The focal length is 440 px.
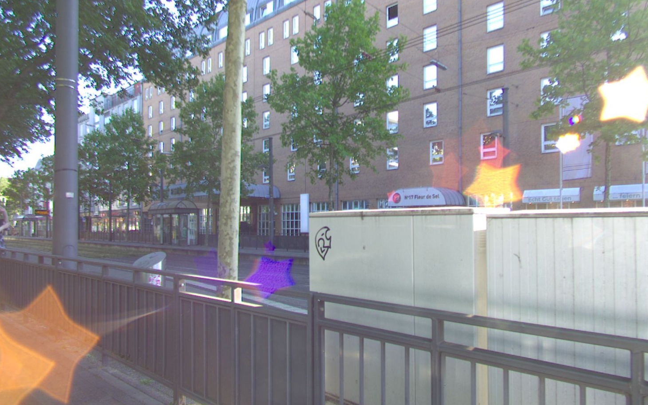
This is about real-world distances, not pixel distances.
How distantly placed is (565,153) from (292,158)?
2397 centimetres

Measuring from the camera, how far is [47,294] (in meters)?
5.39

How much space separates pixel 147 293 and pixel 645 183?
25136 millimetres

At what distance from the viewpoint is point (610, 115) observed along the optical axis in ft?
39.0

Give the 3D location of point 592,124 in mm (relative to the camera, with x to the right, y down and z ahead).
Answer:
(8761, -2466, 14410)

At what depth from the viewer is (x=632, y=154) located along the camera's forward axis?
23727mm

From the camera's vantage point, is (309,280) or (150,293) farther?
(309,280)

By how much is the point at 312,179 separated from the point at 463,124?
1397 centimetres

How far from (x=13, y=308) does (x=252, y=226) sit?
130ft

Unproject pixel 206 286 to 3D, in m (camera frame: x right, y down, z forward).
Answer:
(-2.72, 1.89, 10.21)

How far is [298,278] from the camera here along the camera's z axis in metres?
13.6

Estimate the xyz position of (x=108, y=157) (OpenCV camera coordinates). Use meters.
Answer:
(-18.02, -3.59, 37.23)

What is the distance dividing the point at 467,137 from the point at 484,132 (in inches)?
47.5

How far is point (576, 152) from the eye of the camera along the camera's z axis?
21.4 metres

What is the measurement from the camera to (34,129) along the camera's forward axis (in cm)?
3843

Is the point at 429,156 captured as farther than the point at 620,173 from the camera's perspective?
Yes

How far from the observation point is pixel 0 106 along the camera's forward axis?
19333mm

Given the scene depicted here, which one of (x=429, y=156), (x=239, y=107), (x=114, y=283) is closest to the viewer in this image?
(x=239, y=107)

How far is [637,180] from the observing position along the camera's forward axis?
23.6 m

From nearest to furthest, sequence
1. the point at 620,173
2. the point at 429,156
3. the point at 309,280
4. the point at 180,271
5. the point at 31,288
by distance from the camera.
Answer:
the point at 31,288 < the point at 309,280 < the point at 180,271 < the point at 620,173 < the point at 429,156

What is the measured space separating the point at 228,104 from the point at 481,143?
28505 millimetres

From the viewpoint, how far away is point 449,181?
31.2 meters
